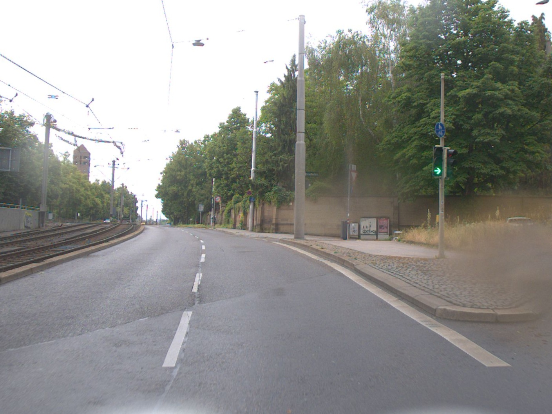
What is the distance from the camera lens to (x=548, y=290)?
372 inches

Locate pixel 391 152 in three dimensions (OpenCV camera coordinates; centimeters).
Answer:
(744, -334, 4053)

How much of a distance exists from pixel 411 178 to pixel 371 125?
8.47m

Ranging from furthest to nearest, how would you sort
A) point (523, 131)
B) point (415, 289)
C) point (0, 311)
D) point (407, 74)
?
point (407, 74) → point (523, 131) → point (415, 289) → point (0, 311)

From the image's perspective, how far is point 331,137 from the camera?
44777 mm

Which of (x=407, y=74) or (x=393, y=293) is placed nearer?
(x=393, y=293)

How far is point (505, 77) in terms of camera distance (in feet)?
123

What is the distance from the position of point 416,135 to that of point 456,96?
15.7ft

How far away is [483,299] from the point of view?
28.2 ft

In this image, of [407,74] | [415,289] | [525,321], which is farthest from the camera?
[407,74]

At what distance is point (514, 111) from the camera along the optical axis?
1410 inches

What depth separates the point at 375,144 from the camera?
48166 mm

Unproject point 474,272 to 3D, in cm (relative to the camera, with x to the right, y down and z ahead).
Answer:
(371, 117, 1167)

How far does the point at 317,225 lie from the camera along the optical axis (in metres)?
45.5

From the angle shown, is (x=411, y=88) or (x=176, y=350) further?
(x=411, y=88)

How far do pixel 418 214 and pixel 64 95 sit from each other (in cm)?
2520

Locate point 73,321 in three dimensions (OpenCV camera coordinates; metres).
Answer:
(-2.56, 1.39, 8.19)

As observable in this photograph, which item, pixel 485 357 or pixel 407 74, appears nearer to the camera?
pixel 485 357

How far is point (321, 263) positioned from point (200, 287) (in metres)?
4.73

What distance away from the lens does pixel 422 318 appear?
8158mm

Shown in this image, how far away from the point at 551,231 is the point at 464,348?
16.0 metres

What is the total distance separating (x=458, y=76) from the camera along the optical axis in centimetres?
3737

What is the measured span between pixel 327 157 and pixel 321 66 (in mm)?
7218
